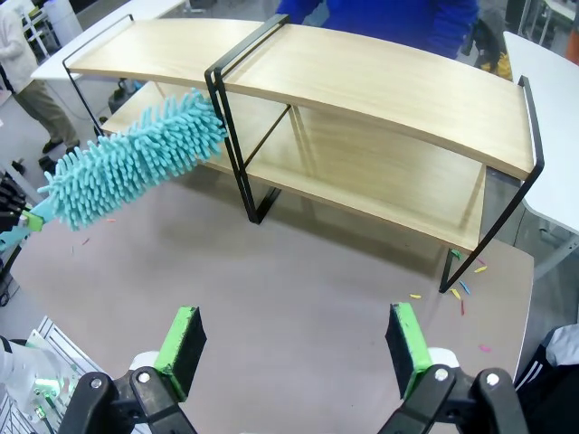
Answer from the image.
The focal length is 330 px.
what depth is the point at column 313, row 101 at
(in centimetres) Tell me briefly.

About 36.5 centimeters.

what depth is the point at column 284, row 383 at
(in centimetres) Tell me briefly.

About 51.4 centimeters.

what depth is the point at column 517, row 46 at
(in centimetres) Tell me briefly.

About 102.6 centimeters.

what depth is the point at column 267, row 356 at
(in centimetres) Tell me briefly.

About 54.0 centimeters.

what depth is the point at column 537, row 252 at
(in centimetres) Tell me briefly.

About 123.2 centimeters.

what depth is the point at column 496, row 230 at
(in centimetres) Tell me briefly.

About 38.2 centimeters.

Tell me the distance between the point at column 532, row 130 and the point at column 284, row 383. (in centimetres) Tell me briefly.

approx 53.2 centimeters

